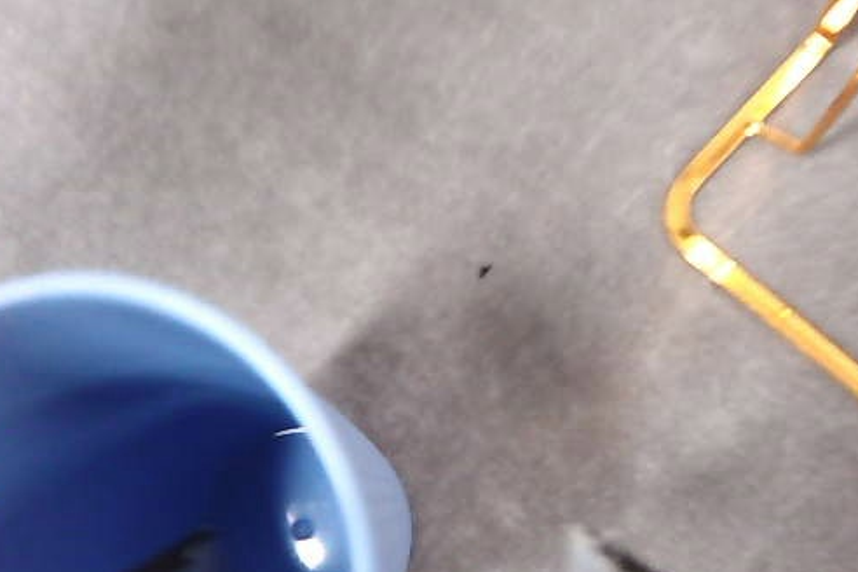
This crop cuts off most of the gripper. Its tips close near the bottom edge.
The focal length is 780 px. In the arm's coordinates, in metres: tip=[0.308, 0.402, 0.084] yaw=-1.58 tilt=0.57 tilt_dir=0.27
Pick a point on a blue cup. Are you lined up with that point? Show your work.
Blue cup: at (65, 422)
Spot straight below the gripper: (409, 550)
Error right in the image ~ -0.062 m
Error up in the image ~ 0.021 m
Image right, in the arm's axes = (cos(yaw), sin(yaw)) = (cos(-1.58), sin(-1.58)) = (-0.009, -1.000)
Image up, in the arm's axes = (-sin(yaw), cos(yaw)) = (1.000, -0.009)
Move = error right * image right + error up * image up = -0.062 * (-0.009, -1.000) + 0.021 * (1.000, -0.009) = (0.022, 0.062) m
Target = tip + move = (0.308, 0.402) + (0.022, 0.062) = (0.330, 0.464) m
Distance to move = sqrt(0.022**2 + 0.062**2) = 0.066 m
Lined up (within 0.02 m)? 0.066 >= 0.02, so no
